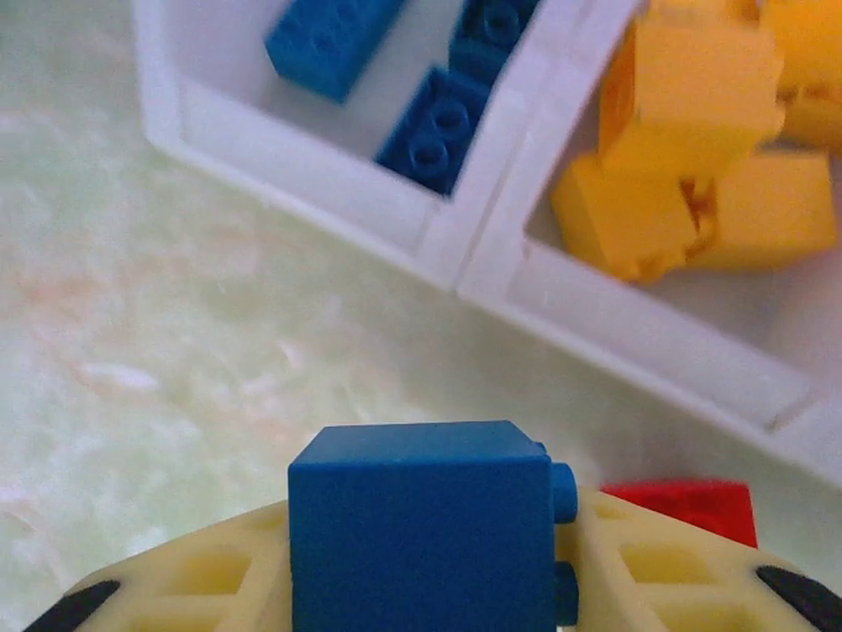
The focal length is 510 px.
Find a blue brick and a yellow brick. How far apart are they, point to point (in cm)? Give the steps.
Blue brick: pixel (322, 42), depth ≈ 19.1 cm
Yellow brick: pixel (688, 105), depth ≈ 13.8 cm
Offset across the image ≈ 11.9 cm
Depth offset = 19.1 − 13.8 = 5.3 cm
Straight-line distance = √(offset across the image² + depth offset²) = √(11.9² + 5.3²) = 13.0 cm
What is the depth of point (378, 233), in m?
0.165
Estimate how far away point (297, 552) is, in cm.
7.3
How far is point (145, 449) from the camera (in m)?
0.187
